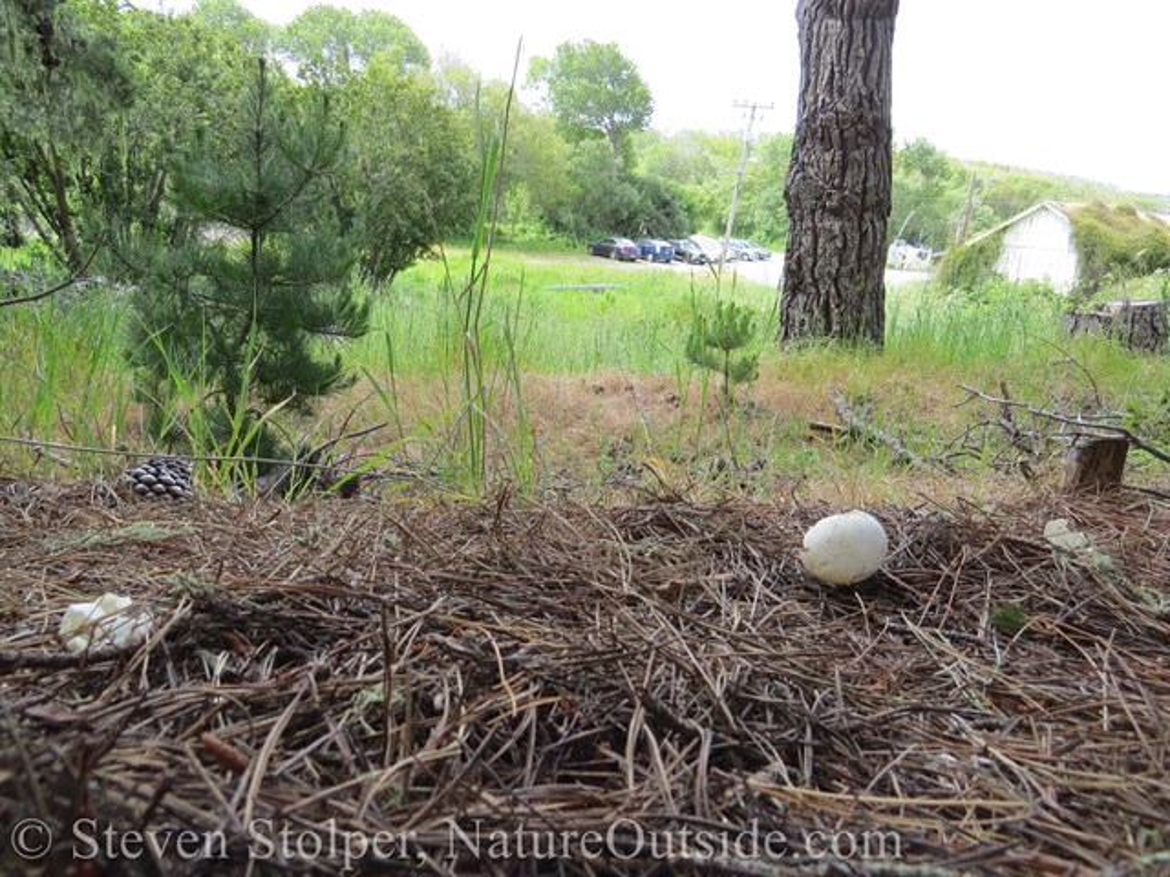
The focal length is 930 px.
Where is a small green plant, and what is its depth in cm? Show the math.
Location: (251, 273)
Opposite edges: (222, 452), (276, 75)
Size in the image = sqrt((276 - 222)^2 + (452 - 75)^2) = 381 px
True size ≈ 145.0 cm
Distance = focal length * true size / size in the image = 930 * 145.0 / 381 = 353.9 cm
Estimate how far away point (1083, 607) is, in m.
1.942
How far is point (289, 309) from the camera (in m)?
3.578
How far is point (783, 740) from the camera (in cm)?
149.0
